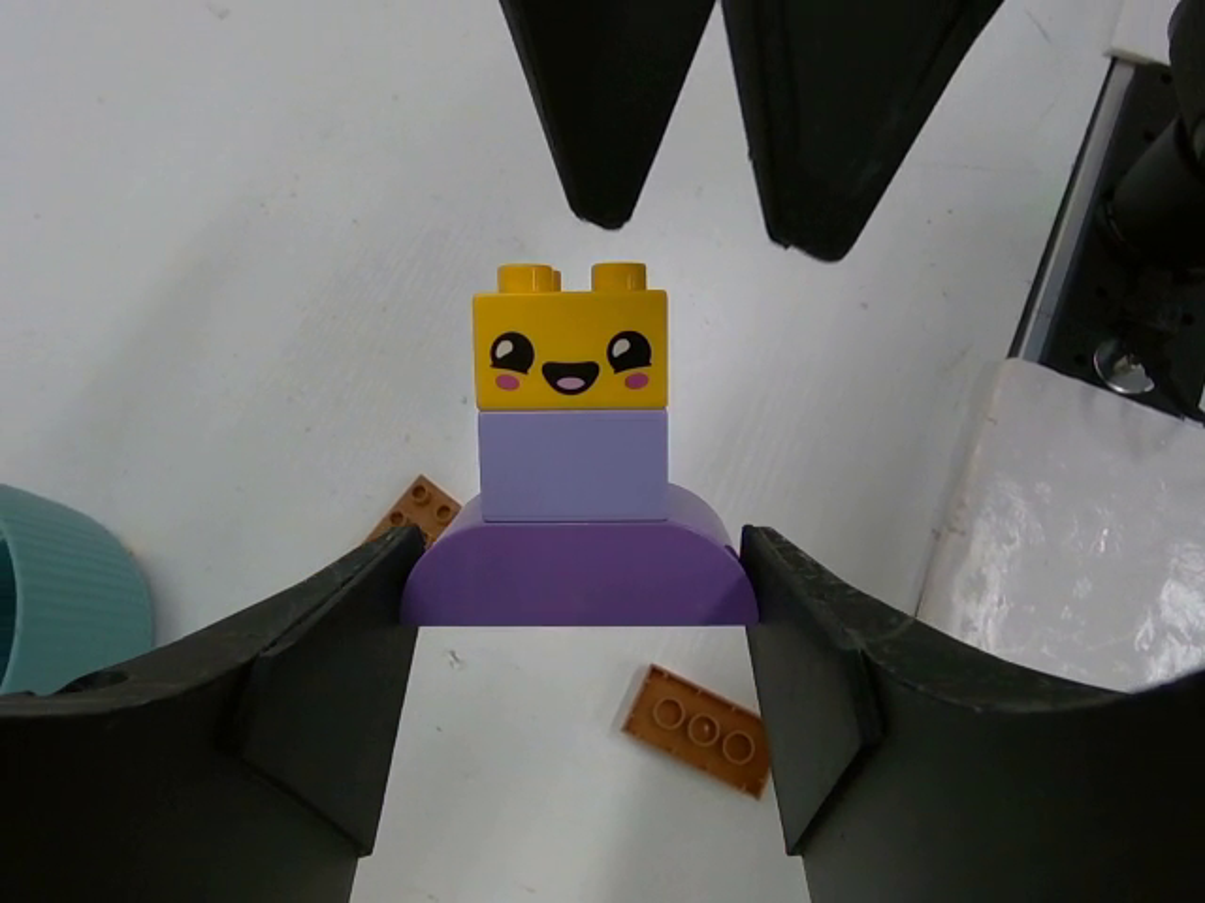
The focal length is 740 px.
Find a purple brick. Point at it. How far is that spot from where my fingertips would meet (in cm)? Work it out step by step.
Where the fingertips would meet: pixel (578, 542), depth ≈ 14.9 cm
Purple brick: pixel (554, 465), depth ≈ 12.4 cm
Ahead = object depth - fingertip depth = 12.4 - 14.9 = -2.5 cm
Right of the fingertips ≈ -0.3 cm
Down from the fingertips ≈ -1.6 cm
Straight-line distance = √(ahead² + right² + down²) = √((-2.5)² + (-0.3)² + (-1.6)²) = 3.0 cm
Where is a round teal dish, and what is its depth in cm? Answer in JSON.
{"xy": [78, 616], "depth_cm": 29.0}
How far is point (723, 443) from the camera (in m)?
0.361
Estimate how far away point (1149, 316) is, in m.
0.357
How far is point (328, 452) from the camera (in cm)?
37.4
